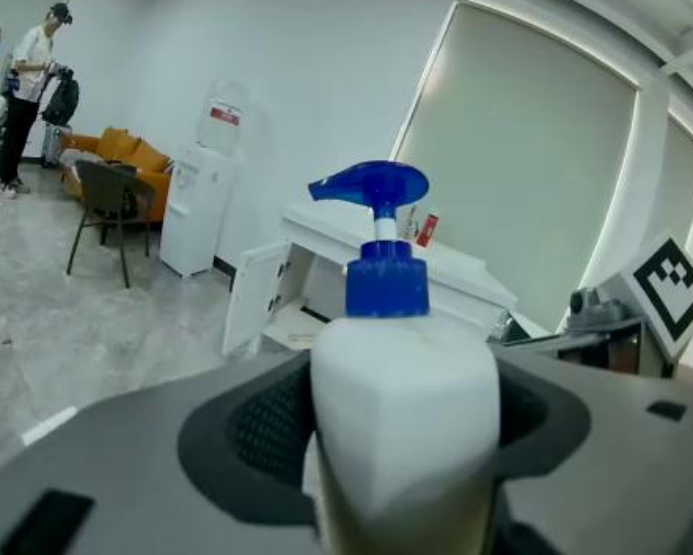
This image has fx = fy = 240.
more remote of pixel (470, 104) and the bottle at (404, 395): pixel (470, 104)
distance camera to pixel (168, 211) (feet): 4.7
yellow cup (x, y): Yellow cup not found.
pixel (491, 198) camera depth (feet): 4.2
